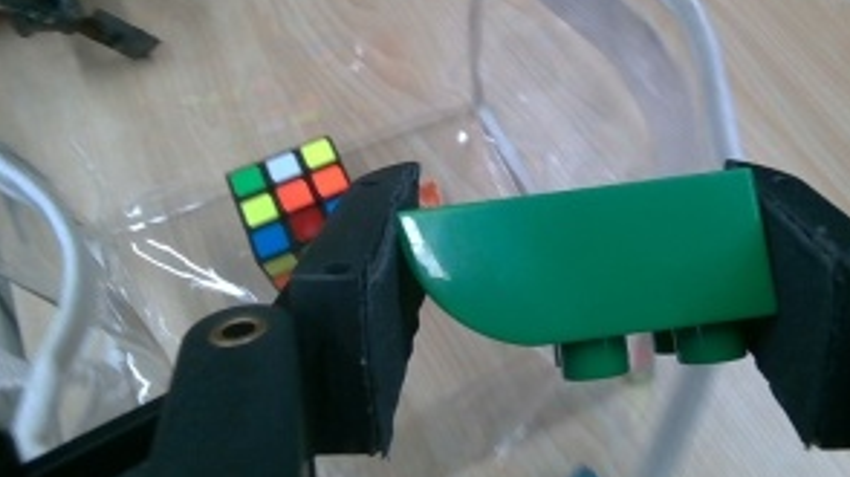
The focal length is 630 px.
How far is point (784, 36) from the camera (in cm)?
47.0
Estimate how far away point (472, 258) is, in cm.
8.4
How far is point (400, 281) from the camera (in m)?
0.09
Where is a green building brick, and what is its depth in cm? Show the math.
Pixel: (594, 258)
Endpoints: (578, 192), (601, 375)
Apparent span = sqrt((601 - 578)^2 + (375 - 192)^2) = 184 px
Actual span: about 2.5 cm
Distance from the camera = focal length * actual span / apparent span = 630 * 2.5 / 184 = 8.6 cm
